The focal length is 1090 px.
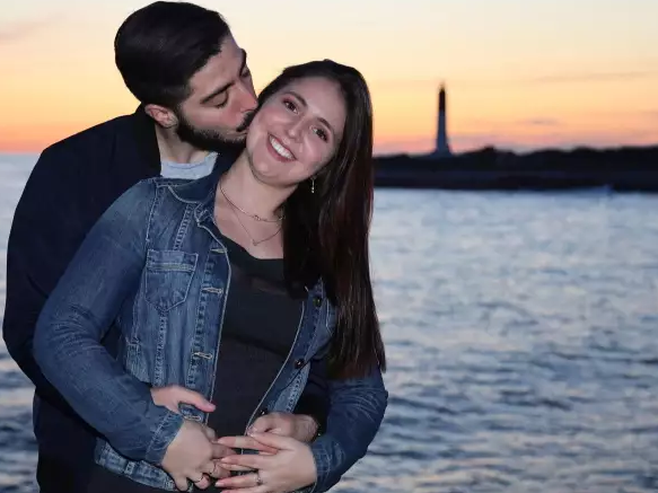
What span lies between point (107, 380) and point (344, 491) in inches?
296

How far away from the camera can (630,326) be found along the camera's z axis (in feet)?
64.4

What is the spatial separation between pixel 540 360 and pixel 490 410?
11.2ft

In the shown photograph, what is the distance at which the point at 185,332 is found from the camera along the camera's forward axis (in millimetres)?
2335

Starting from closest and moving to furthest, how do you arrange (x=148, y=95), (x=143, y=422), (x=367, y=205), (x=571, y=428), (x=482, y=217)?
(x=143, y=422)
(x=367, y=205)
(x=148, y=95)
(x=571, y=428)
(x=482, y=217)

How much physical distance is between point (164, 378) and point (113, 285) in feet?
0.81

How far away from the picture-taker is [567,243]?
3805cm

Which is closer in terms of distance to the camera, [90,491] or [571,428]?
[90,491]

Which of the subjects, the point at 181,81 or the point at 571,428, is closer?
the point at 181,81

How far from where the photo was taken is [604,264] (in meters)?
30.7

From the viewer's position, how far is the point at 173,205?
2374 millimetres

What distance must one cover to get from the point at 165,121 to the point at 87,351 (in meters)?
1.14

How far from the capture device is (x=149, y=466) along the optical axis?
2.32 meters

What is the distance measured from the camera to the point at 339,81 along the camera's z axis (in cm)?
256

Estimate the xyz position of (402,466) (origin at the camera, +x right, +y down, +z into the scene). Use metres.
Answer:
(0.68, 2.06, 10.16)

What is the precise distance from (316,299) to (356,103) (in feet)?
1.55

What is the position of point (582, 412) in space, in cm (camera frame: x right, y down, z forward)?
(295, 193, 1275)

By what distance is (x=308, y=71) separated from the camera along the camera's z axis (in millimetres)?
2581

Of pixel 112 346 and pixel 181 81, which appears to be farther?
pixel 181 81

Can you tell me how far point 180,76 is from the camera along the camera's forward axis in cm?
315

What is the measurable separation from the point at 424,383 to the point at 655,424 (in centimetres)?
308

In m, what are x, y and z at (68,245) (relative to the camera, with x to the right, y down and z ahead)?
(-0.68, 0.00, 2.81)

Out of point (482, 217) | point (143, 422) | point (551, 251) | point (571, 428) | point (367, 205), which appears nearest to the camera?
point (143, 422)
